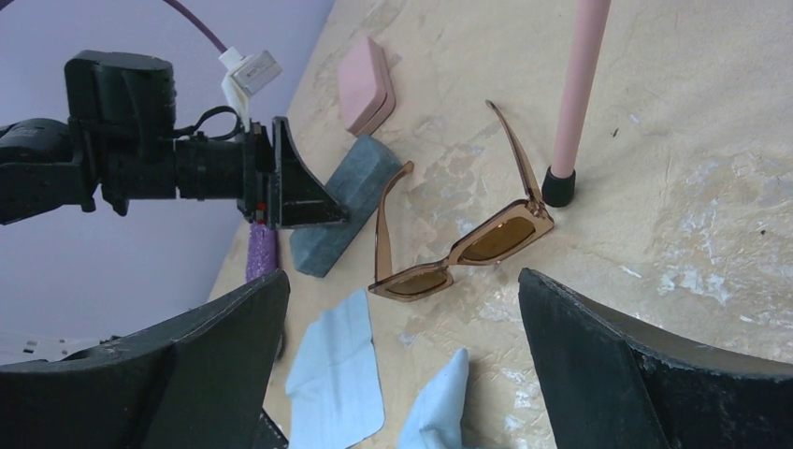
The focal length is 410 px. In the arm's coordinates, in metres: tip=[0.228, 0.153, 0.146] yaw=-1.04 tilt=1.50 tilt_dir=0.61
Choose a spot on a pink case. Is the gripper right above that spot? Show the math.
Pink case: pixel (367, 98)
Where the gripper would land: (578, 377)
Gap right in the picture ≈ -0.137 m
Gap up in the picture ≈ 0.340 m
Picture right, in the arm's axes = (cos(yaw), sin(yaw)) = (cos(-1.04), sin(-1.04)) = (0.506, -0.862)
Picture up, in the arm's axes = (-sin(yaw), cos(yaw)) = (0.862, 0.506)
Move = gap right × picture right + gap up × picture up = -0.137 × (0.506, -0.862) + 0.340 × (0.862, 0.506) = (0.224, 0.290) m
New position = tip + move = (0.228, 0.153) + (0.224, 0.290) = (0.452, 0.443) m
Distance to move = √(0.224² + 0.290²) = 0.366 m
Lined up (within 0.02 m)? 0.366 ≥ 0.02, so no
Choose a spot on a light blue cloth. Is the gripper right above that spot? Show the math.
Light blue cloth: pixel (334, 393)
Where the gripper would land: (578, 377)
Gap right in the picture ≈ -0.226 m
Gap up in the picture ≈ 0.036 m (as if seen from straight overhead; perspective puts the point's pixel below the landing spot)
Picture right, in the arm's axes = (cos(yaw), sin(yaw)) = (cos(-1.04), sin(-1.04)) = (0.506, -0.862)
Picture up, in the arm's axes = (-sin(yaw), cos(yaw)) = (0.862, 0.506)
Move = gap right × picture right + gap up × picture up = -0.226 × (0.506, -0.862) + 0.036 × (0.862, 0.506) = (-0.083, 0.213) m
New position = tip + move = (0.228, 0.153) + (-0.083, 0.213) = (0.145, 0.366) m
Distance to move = √((-0.083)² + 0.213²) = 0.229 m
Lined up (within 0.02 m)? 0.229 ≥ 0.02, so no
